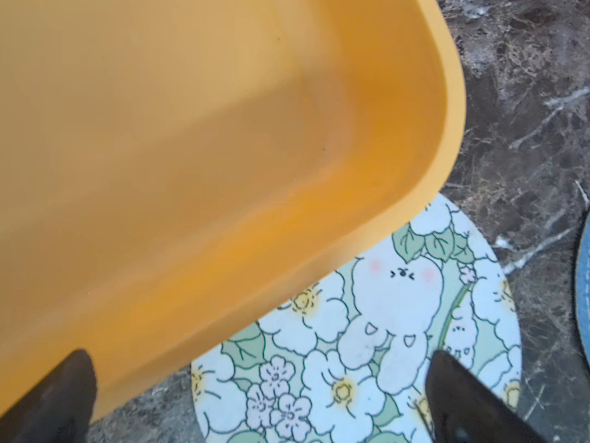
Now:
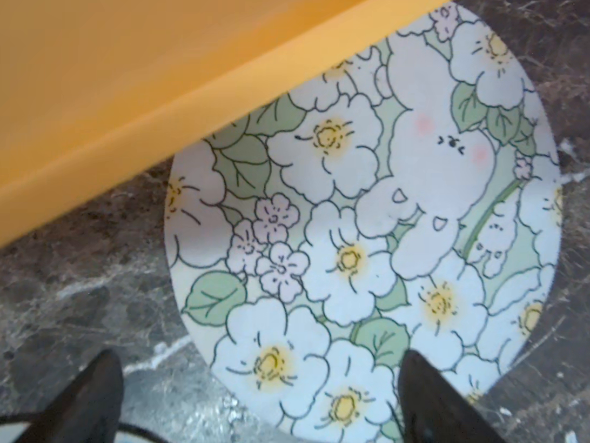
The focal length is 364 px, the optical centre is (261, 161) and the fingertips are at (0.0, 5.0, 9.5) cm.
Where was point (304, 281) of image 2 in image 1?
[310, 420]
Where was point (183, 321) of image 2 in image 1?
out of view
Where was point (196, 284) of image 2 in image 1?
out of view
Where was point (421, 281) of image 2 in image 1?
[406, 392]
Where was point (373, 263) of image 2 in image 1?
[363, 388]
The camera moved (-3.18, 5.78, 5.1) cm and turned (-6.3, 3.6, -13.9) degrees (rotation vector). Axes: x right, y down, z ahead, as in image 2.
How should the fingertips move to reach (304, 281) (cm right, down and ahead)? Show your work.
In image 1: (310, 420)
Lens distortion: small, but non-square pixels can throw off triangulation
Depth ≈ 14.7 cm
Right of the camera ≈ 1.7 cm
Down from the camera ≈ 4.5 cm
Offset = (right, down, depth) - fingertips = (1.7, 4.5, 14.7) - (0.0, 5.0, 9.5) = (1.7, -0.5, 5.2) cm
Is that point where the fingertips would close? no
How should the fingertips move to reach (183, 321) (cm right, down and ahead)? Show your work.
In image 1: out of view, so can't triangulate
Depth ≈ 13.7 cm
Right of the camera ≈ -2.9 cm
Down from the camera ≈ 5.6 cm
Offset = (right, down, depth) - fingertips = (-2.9, 5.6, 13.7) - (0.0, 5.0, 9.5) = (-2.9, 0.6, 4.2) cm
Is that point where the fingertips would close? no
